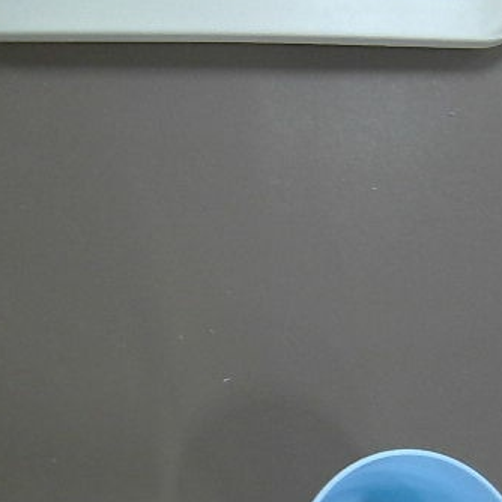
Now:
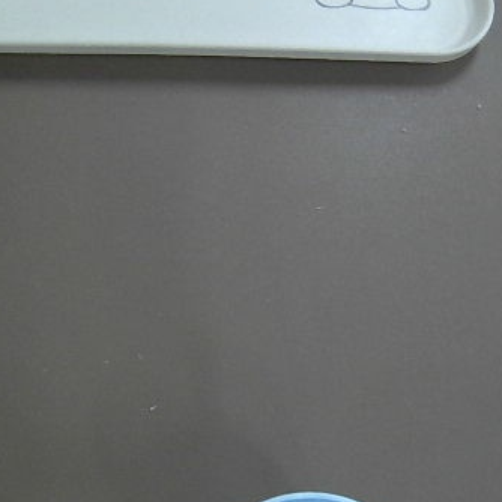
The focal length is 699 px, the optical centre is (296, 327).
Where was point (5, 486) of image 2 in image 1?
[91, 455]
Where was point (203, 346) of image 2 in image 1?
[271, 321]
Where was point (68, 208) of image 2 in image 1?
[137, 190]
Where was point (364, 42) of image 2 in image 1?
[411, 29]
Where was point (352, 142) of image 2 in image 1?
[403, 125]
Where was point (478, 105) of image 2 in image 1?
out of view
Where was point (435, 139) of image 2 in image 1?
[481, 121]
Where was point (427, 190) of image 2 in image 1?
[475, 170]
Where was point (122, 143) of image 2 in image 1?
[185, 128]
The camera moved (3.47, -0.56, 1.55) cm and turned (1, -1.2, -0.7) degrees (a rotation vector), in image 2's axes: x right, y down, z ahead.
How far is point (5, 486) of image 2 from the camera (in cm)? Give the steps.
Same point in image 1: (91, 455)
Lens distortion: small
Without the rotation = (91, 455) rotated by (-1, 1.2, 0.7) degrees = (105, 464)
Disparity in x = 105 - 5 = 100 px
Pixels from centre = 105 - 296 = -191 px
Depth = (focal length * move right - pixels from centre * move ahead) / disparity = (699 * 3.47 - (-191) * 1.55) / 100 = (2425.53 - (-296.05)) / 100 = 2721.58 / 100 = 27.2 cm
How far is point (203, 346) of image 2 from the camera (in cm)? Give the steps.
Same point in image 1: (271, 321)
Lens distortion: small
Without the rotation = (271, 321) rotated by (-1, 1.2, 0.7) degrees = (286, 333)
Disparity in x = 286 - 203 = 83 px
Pixels from centre = 286 - 296 = -10 px
Depth = (focal length * move right - pixels from centre * move ahead) / disparity = (699 * 3.47 - (-10) * 1.55) / 83 = (2425.53 - (-15.5)) / 83 = 2441.03 / 83 = 29.4 cm
